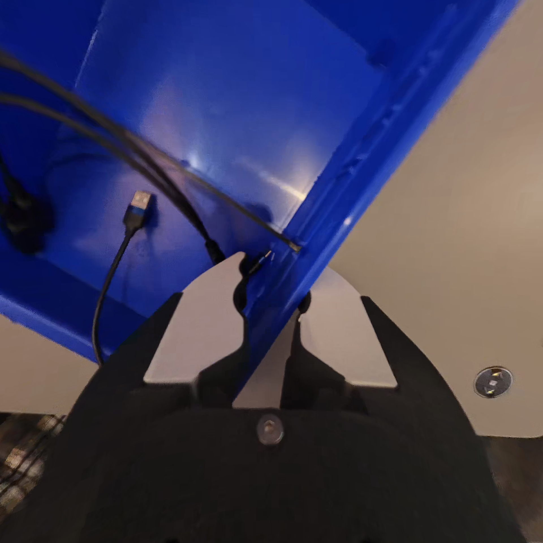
[request] Looking from the camera, how much further away is the point at [203, 192] than the point at [159, 343]?
[reply] around 4.2 in
[request] How far does the camera sit from the point at [110, 124]?
[reply] around 5.2 in
[request] please estimate depth for the point at [112, 86]
[reply] around 6.4 in
[request] Find the depth of the point at [476, 316].
[reply] around 7.9 in
[request] What depth does the camera see the point at [431, 37] at?
[reply] around 4.2 in
[request] Please report the distance between the lens and the point at [350, 8].
[reply] around 5.4 in
[request] What's the straight distance from the point at [112, 86] over to the point at [350, 8]?
[reply] around 6.5 in
